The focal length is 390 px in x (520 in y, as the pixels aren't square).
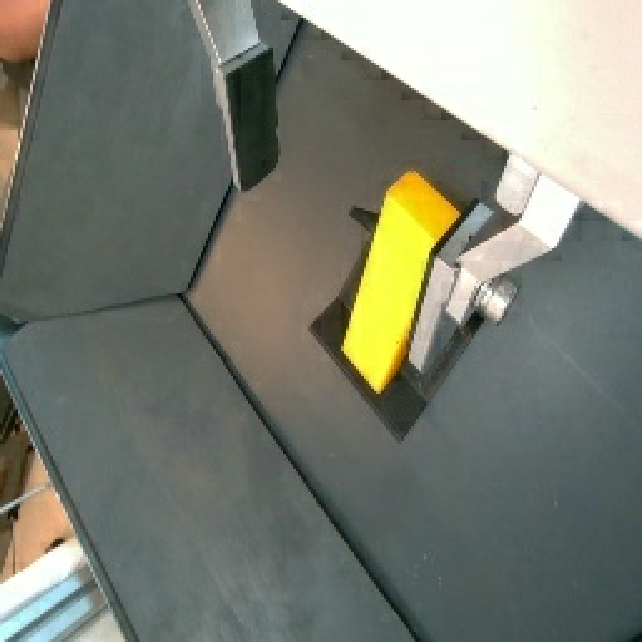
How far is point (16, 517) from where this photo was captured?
2.357m

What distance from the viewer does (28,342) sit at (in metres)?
0.493

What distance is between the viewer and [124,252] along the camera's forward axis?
1.580ft

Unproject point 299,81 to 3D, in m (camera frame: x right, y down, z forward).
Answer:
(-0.015, -0.191, 0.414)

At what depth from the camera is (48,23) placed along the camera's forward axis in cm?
38.2

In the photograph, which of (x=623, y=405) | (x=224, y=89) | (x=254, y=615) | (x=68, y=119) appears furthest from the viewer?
(x=68, y=119)

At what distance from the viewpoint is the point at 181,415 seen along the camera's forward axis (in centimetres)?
46.2

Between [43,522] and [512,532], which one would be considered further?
[43,522]

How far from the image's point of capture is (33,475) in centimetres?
226.7

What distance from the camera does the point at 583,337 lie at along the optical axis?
1.017ft

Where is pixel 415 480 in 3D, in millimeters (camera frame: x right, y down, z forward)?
(100, 118, 386)

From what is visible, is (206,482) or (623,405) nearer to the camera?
(623,405)

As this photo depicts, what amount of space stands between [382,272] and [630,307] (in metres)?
0.190

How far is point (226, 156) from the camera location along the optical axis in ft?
1.472

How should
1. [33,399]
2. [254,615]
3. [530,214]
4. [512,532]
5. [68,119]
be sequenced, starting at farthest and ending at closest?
[33,399] > [68,119] > [254,615] > [512,532] > [530,214]

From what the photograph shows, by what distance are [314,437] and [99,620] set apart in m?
0.289

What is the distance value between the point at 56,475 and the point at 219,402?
0.189 metres

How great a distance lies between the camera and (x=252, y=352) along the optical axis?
0.474m

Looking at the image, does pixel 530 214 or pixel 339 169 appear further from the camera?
pixel 339 169

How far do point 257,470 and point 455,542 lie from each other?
214mm

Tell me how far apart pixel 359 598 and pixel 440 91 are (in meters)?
0.401

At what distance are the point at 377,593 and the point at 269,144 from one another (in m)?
0.369

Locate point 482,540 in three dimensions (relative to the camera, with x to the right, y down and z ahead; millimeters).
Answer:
(156, 152, 358)
